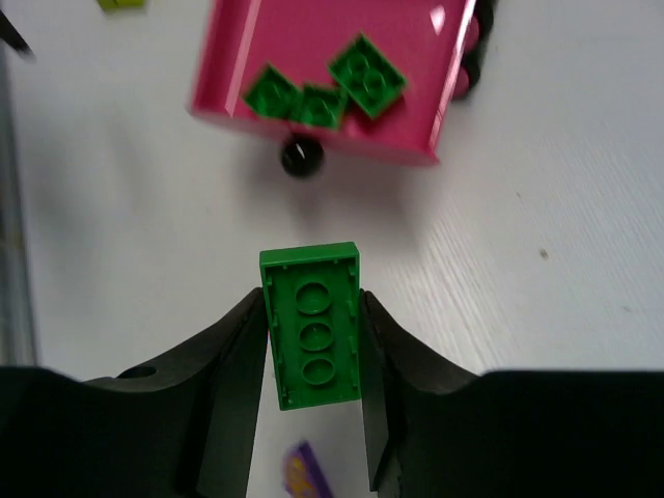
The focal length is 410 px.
Question: What's the camera depth reading for point column 222, row 97?
Answer: Point column 222, row 97 sits about 0.294 metres away.

Question: I want to know how far point column 382, row 139 is from point column 74, row 71.
Answer: Looks like 0.455 metres.

Question: Which of point column 181, row 182 and point column 382, row 139 is the camera farther from?
Answer: That's point column 181, row 182.

Question: Could you work out the distance between point column 8, row 191 and point column 145, row 202?
Answer: Roughly 0.191 metres.

